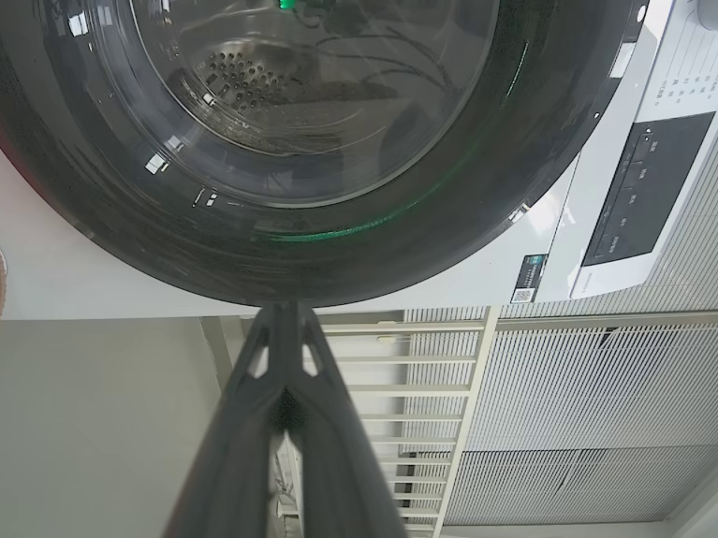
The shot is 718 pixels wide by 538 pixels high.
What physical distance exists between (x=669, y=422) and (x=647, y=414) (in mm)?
141

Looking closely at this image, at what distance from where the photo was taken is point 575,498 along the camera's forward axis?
2635 millimetres

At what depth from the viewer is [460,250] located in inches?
18.05

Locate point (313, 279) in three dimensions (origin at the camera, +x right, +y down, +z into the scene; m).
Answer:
(-0.046, 0.011, 0.456)

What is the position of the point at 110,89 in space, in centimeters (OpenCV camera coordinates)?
(-21.3, -15.6, 36.6)

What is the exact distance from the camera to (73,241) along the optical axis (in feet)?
1.410

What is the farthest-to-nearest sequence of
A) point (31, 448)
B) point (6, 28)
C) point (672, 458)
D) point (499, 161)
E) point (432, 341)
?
1. point (672, 458)
2. point (432, 341)
3. point (31, 448)
4. point (499, 161)
5. point (6, 28)

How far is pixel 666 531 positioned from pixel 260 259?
321.6cm

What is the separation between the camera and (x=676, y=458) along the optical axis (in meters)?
2.478

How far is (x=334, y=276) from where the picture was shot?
0.460m

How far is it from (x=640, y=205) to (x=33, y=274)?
64.3cm

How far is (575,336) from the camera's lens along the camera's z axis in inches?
78.53

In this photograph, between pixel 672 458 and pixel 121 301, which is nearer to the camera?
pixel 121 301

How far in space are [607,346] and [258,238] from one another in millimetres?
1981

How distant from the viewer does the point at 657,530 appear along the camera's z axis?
106.63 inches

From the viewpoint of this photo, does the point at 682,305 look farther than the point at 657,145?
Yes

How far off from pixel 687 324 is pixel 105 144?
2.242 m

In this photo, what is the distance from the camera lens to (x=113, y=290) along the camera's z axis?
1.534ft

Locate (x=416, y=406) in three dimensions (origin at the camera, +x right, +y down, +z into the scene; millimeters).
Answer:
(233, 579, 1959)

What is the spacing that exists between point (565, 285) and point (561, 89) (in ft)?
0.779

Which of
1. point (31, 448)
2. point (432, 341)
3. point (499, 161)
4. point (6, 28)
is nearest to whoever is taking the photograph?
point (6, 28)

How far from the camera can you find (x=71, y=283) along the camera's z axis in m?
0.456
